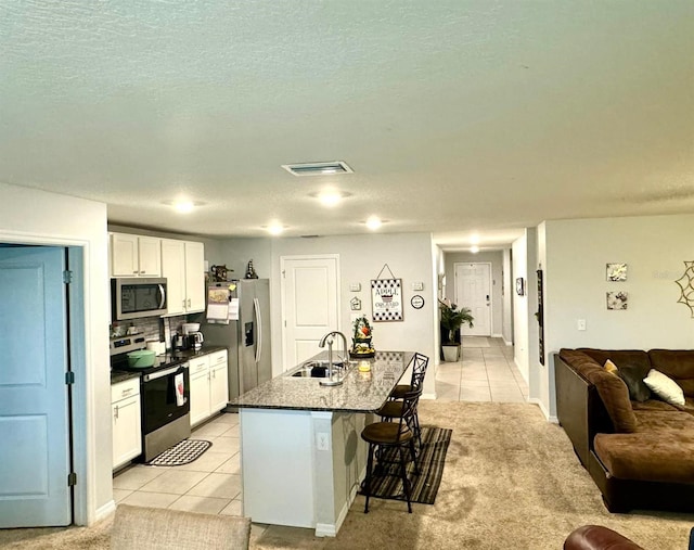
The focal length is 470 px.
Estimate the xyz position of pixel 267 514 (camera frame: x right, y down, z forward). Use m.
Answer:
(-0.56, 1.69, 3.33)

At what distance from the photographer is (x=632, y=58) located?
53.3 inches

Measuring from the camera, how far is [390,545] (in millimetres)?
3029

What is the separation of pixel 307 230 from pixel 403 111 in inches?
172

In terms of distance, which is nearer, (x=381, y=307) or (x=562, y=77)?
(x=562, y=77)

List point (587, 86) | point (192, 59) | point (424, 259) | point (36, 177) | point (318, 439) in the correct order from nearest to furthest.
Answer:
1. point (192, 59)
2. point (587, 86)
3. point (36, 177)
4. point (318, 439)
5. point (424, 259)

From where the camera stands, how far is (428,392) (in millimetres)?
6672

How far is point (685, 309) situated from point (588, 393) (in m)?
2.17

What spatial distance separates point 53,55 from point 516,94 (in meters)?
1.41

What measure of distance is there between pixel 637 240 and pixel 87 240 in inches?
211

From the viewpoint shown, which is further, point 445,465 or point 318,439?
point 445,465

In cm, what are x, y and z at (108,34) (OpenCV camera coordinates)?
(-58, -59, 115)

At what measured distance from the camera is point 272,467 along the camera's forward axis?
3309 millimetres

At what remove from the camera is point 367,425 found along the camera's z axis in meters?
3.98

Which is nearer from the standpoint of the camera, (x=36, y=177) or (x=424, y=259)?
(x=36, y=177)

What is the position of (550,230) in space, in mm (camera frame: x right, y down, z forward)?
(2325, -508, 5391)

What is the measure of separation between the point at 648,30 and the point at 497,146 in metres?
1.07

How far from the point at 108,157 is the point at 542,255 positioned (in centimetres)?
486

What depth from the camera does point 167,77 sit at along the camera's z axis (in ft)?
4.62

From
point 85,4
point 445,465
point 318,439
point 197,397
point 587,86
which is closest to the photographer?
point 85,4

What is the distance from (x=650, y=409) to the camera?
14.1ft

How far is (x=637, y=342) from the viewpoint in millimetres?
5168

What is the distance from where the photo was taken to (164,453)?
15.7 feet
